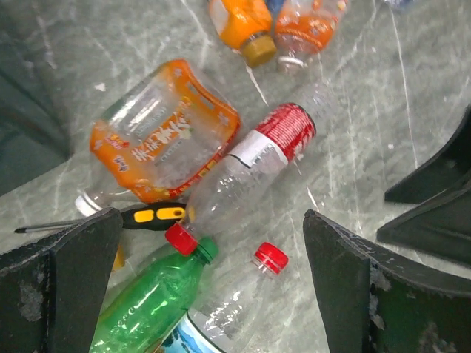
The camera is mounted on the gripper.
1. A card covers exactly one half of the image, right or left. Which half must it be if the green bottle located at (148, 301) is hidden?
left
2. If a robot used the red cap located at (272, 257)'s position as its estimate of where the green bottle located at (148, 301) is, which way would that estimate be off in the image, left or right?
right
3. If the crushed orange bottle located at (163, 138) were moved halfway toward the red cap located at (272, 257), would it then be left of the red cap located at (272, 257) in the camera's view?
yes
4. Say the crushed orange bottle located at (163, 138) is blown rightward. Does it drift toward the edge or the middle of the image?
the middle
